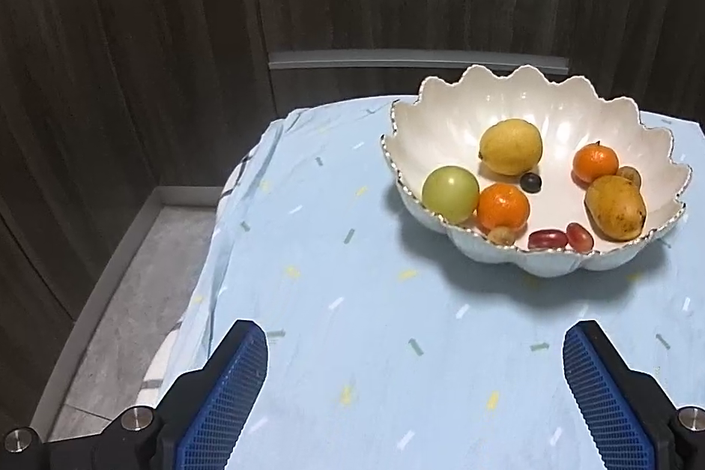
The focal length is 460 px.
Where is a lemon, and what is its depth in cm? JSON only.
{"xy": [511, 147], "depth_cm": 41.7}
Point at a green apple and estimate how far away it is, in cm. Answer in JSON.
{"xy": [451, 192], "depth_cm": 36.3}
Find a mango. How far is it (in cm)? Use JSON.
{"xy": [616, 207], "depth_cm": 36.6}
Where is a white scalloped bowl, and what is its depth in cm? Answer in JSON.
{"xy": [571, 104], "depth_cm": 48.6}
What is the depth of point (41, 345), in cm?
62.1
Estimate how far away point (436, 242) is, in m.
0.39
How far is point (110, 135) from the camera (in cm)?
85.2
